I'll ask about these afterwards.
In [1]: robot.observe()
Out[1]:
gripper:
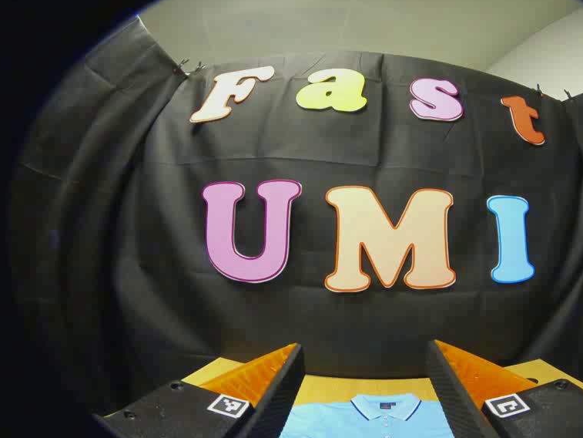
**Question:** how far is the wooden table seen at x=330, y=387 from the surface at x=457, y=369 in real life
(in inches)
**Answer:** approx. 23.1 inches

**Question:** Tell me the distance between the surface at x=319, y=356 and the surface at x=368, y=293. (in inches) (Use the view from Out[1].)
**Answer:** approx. 9.9 inches

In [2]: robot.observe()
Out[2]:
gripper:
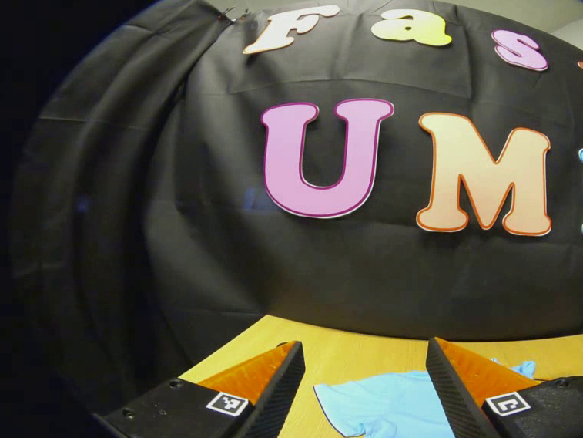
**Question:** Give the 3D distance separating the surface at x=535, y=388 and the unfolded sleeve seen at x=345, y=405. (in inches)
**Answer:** approx. 14.9 inches

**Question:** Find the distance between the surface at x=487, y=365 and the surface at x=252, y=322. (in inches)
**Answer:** approx. 26.0 inches

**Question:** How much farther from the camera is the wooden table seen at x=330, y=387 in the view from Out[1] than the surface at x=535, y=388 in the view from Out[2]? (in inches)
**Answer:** 18.3 inches

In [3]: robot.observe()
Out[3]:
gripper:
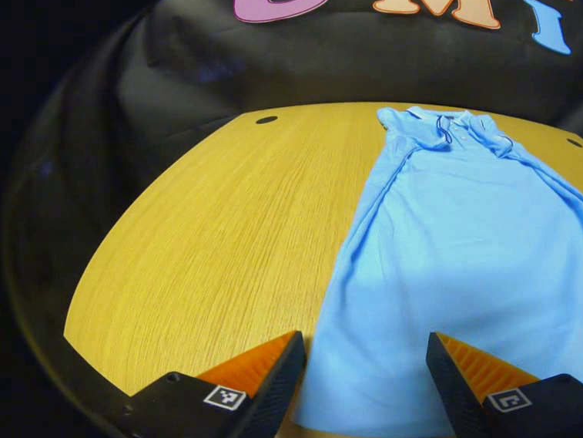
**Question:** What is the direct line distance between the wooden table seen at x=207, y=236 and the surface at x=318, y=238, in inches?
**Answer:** approx. 4.8 inches

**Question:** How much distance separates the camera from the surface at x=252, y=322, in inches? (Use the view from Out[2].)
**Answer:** approx. 25.4 inches

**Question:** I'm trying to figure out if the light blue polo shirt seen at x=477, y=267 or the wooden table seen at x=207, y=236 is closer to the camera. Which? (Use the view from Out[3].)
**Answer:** the light blue polo shirt

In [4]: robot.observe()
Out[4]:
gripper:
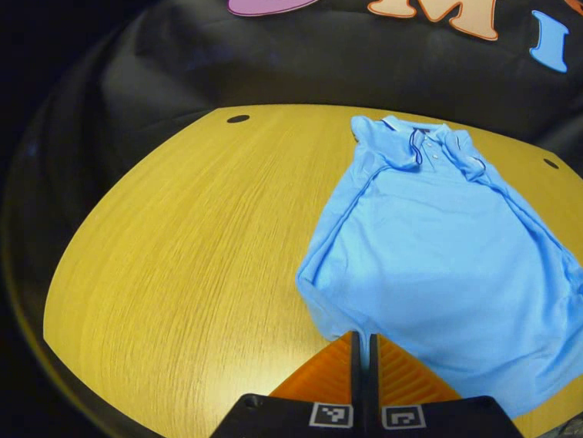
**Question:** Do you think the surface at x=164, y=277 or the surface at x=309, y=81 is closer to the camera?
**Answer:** the surface at x=164, y=277

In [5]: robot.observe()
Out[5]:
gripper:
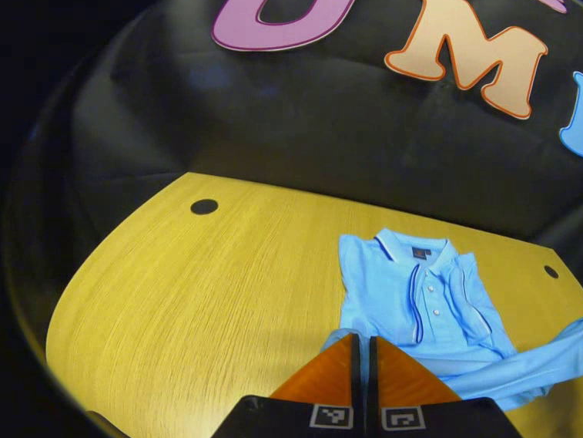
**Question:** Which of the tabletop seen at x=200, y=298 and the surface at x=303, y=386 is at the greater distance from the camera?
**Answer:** the tabletop seen at x=200, y=298

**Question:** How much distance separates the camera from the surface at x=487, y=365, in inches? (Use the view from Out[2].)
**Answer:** approx. 2.7 inches

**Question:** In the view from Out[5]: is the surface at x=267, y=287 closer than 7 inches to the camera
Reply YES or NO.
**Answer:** NO

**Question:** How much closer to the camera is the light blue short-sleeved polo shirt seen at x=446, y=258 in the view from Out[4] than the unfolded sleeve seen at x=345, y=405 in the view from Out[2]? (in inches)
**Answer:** 3.7 inches

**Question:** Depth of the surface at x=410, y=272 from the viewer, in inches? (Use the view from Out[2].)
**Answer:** approx. 18.3 inches

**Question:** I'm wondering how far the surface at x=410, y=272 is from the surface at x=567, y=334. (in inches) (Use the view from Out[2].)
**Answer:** approx. 21.4 inches

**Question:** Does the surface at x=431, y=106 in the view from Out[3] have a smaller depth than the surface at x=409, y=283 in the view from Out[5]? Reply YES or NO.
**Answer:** NO

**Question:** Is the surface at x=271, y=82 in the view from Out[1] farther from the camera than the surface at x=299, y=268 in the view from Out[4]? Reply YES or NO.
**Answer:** YES

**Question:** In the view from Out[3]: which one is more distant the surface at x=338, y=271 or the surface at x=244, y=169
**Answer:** the surface at x=244, y=169

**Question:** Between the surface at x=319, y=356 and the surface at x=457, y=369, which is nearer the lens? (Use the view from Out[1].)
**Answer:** the surface at x=457, y=369

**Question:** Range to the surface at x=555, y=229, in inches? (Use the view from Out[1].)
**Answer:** approx. 16.0 inches

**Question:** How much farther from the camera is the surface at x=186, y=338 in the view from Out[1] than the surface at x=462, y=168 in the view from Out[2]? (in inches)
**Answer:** 11.1 inches

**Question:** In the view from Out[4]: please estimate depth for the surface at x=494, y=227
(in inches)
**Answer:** approx. 8.4 inches

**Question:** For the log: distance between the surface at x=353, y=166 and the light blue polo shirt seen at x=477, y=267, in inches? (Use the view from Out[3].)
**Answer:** approx. 8.1 inches

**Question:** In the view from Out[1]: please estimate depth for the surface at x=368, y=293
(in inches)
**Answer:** approx. 21.7 inches

